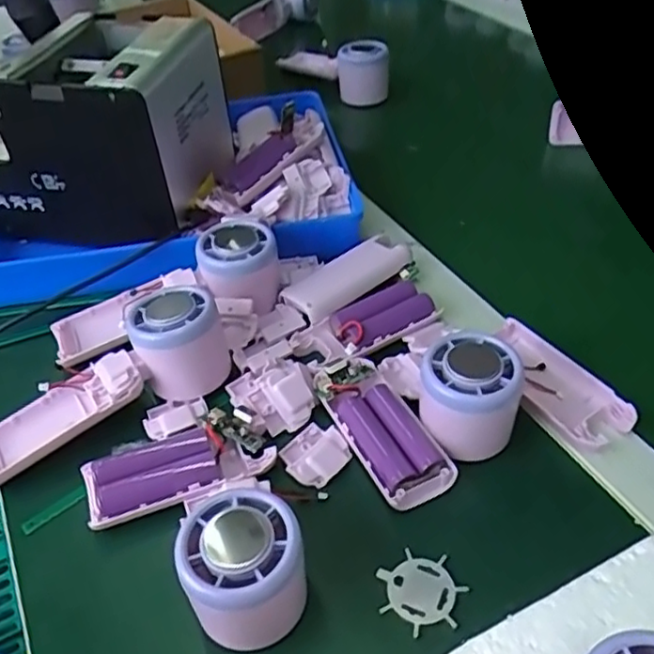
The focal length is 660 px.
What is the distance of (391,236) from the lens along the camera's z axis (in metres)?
0.522

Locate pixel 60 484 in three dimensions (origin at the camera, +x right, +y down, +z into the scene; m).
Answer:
(-0.152, 0.090, 0.378)

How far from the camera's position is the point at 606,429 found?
0.384 m

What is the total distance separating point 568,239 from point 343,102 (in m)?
0.287

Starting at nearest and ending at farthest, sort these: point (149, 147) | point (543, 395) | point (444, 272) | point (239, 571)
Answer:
1. point (239, 571)
2. point (543, 395)
3. point (149, 147)
4. point (444, 272)

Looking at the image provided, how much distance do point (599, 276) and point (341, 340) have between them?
421 millimetres

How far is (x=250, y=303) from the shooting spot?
0.449 meters

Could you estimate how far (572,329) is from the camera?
0.762 metres

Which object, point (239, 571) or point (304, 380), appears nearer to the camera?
point (239, 571)

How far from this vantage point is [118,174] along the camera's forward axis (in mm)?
492

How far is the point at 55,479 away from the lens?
0.381m

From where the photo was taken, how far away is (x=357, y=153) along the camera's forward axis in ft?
2.573

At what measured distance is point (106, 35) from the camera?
1.716 feet

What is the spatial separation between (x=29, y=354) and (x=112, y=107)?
0.632 ft

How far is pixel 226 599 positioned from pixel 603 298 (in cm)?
60.8

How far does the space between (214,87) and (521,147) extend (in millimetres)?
305

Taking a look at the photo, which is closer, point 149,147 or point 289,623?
point 289,623

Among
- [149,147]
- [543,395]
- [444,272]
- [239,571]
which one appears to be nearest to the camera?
[239,571]

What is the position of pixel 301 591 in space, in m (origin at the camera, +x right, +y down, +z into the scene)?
(-0.012, 0.121, 0.302)

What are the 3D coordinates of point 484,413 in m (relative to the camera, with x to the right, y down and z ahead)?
(0.084, 0.046, 0.353)

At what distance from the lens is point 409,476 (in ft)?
1.162

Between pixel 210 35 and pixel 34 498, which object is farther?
pixel 210 35

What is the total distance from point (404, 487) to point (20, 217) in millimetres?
381
